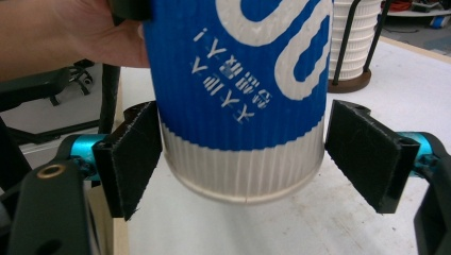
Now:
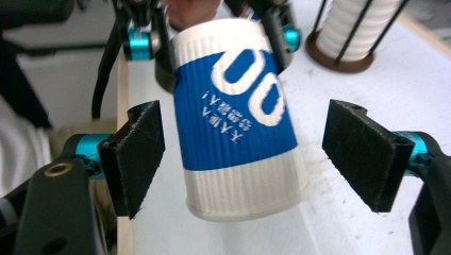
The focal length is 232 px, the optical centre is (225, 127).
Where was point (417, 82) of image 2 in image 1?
[424, 87]
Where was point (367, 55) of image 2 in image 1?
[363, 72]
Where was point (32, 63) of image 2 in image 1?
[36, 146]
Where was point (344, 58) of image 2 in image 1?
[340, 78]
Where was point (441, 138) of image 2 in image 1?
out of view
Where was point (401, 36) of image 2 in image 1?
[390, 52]
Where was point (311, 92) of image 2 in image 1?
hidden
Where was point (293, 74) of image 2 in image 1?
hidden
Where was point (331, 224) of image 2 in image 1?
out of view
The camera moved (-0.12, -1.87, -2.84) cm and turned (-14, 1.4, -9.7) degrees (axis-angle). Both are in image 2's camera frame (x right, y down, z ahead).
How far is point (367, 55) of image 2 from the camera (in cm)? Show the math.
Match in image 1: (363, 72)
Lens distortion: small
Corrected for the turn = (363, 72) rotated by (14, -1.4, 9.7) degrees = (379, 35)
Parallax in y = 35 - 55 = -20 px
Pixels from centre = 35 - 127 = -92 px
Depth = (focal length × move down - pixels from centre × move ahead) / parallax = (232 × (-1.87) - (-92) × (-2.84)) / (-20) = (-433.84 - 261.28) / (-20) = -695.12 / (-20) = 34.8 cm
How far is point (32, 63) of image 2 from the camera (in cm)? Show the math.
Match in image 1: (36, 146)
Lens distortion: small
Corrected for the turn = (36, 146) rotated by (14, -1.4, 9.7) degrees = (25, 54)
Parallax in y = 54 - 63 = -9 px, too small to triangulate
Depth by eye ≈ 123.4 cm
